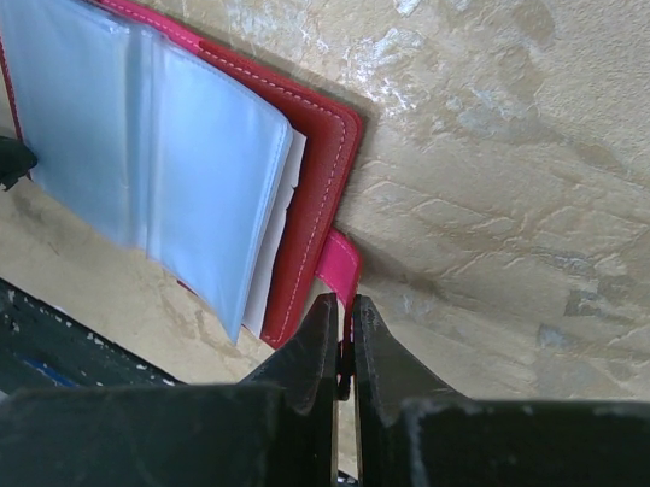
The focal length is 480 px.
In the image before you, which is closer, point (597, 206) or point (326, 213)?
point (597, 206)

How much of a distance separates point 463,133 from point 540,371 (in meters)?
0.081

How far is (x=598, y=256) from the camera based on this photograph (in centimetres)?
12.3

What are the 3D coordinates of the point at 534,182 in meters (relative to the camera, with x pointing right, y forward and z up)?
(0.056, 0.123, 0.016)

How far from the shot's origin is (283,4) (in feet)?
0.444

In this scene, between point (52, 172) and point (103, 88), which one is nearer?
point (103, 88)

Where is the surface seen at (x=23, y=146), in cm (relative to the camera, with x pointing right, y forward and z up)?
(-12.8, 20.8, 4.1)

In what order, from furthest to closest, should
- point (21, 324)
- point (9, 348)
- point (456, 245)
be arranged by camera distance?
point (9, 348) → point (21, 324) → point (456, 245)

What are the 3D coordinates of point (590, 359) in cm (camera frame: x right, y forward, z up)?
(8.0, 13.7, -3.5)

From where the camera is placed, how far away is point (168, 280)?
0.736ft

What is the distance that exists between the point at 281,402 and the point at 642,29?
11.0 cm

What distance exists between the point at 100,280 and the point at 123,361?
5.3 centimetres

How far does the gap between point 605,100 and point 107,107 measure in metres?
0.156

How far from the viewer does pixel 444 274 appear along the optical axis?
149 mm

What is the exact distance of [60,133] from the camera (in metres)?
0.192

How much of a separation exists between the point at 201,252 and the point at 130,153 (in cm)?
4.4

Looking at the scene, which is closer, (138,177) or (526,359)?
(526,359)

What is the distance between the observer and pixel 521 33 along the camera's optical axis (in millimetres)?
109

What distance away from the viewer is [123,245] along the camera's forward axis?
0.205 meters

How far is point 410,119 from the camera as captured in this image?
0.132 metres

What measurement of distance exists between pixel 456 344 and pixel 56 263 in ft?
0.735

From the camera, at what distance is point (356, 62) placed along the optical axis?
132 millimetres

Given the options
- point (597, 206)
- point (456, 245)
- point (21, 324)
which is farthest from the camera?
point (21, 324)
